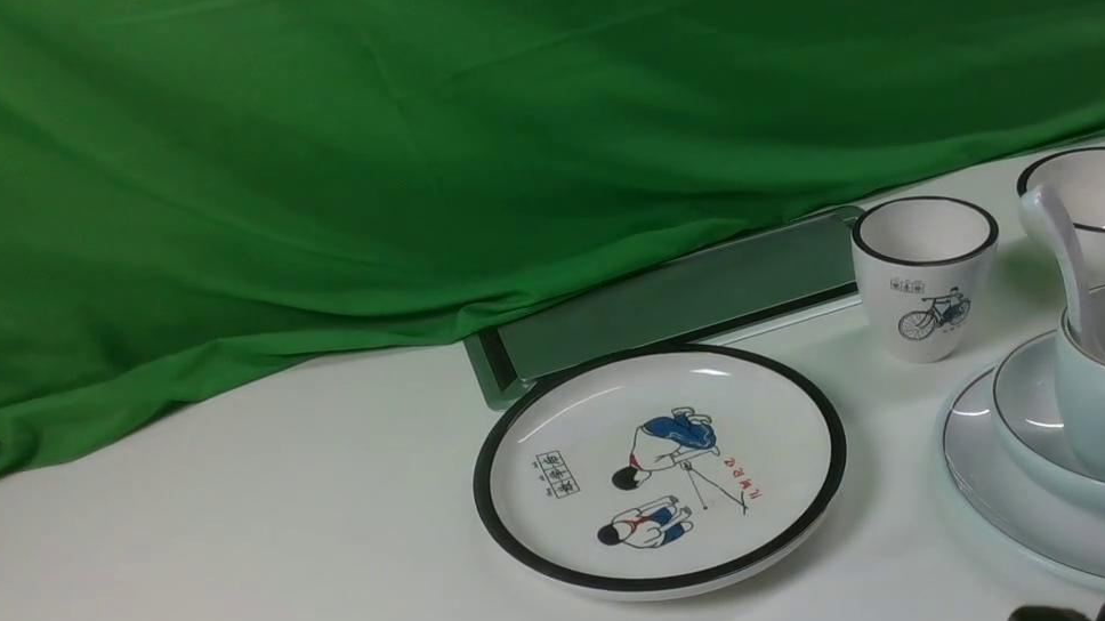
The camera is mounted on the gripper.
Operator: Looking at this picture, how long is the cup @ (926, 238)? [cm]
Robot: 9.3 cm or so.
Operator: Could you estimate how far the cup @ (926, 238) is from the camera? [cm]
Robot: Its depth is about 58.6 cm.
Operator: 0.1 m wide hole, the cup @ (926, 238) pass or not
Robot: yep
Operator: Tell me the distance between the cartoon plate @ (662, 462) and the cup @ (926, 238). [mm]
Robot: Just about 200 mm.
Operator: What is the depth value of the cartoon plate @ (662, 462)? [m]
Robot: Looks like 0.542 m.
